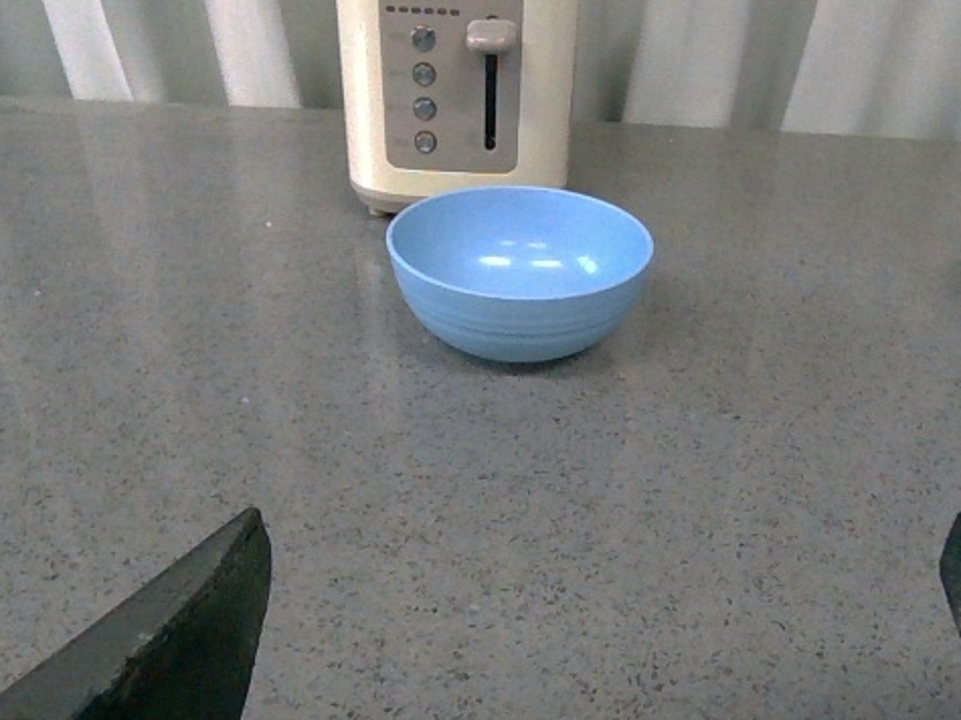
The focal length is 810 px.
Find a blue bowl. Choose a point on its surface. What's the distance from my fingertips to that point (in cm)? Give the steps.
Where the fingertips would meet: at (594, 540), depth: about 10.2 cm
Blue bowl: at (512, 272), depth: about 46.0 cm
Forward = object depth - fingertip depth = 46.0 - 10.2 = 35.8 cm
Right of the fingertips: about -1.5 cm
Down from the fingertips: about -7.7 cm
Distance = sqrt(forward^2 + right^2 + down^2) = sqrt(35.8^2 + (-1.5)^2 + (-7.7)^2) = 36.6 cm
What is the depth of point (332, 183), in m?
0.625
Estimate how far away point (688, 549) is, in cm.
29.9
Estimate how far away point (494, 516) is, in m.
0.311
